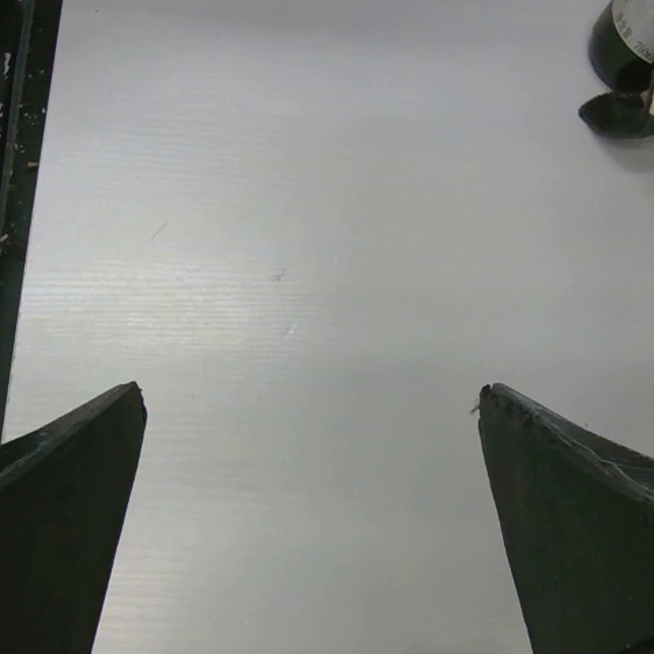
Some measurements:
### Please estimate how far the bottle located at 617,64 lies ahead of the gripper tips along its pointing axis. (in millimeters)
294 mm in the pointing direction.

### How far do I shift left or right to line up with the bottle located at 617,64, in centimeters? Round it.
20 cm right, approximately.

